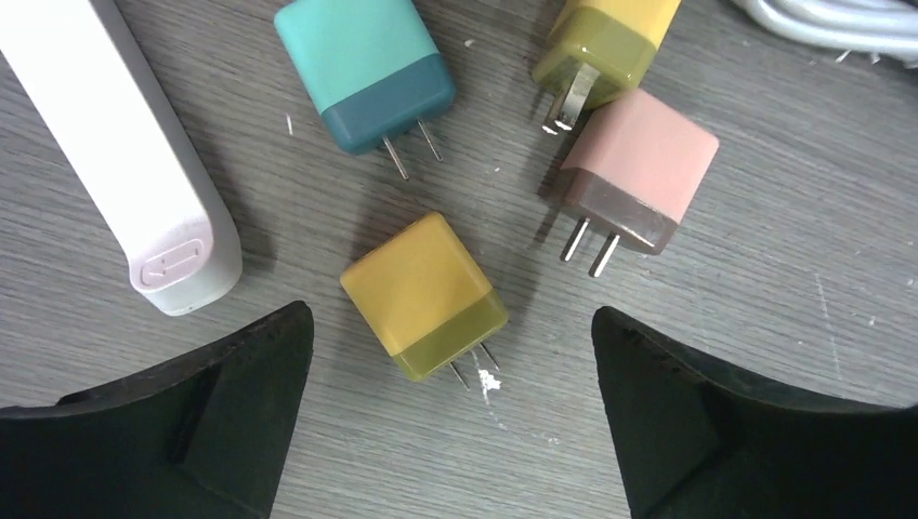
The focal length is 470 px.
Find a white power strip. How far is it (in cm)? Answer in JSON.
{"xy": [68, 43], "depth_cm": 13.6}
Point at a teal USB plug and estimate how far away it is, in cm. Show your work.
Location: (362, 49)
Edges: (316, 109), (435, 45)
Span in the image = √((435 − 316)² + (109 − 45)²) = 135 px
Real span ≈ 4.0 cm
Distance = focal length × real span ÷ span in the image = 470 × 4.0 ÷ 135 = 13.9 cm
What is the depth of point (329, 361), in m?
0.179
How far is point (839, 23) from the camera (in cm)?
15.6
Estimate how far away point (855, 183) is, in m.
0.187
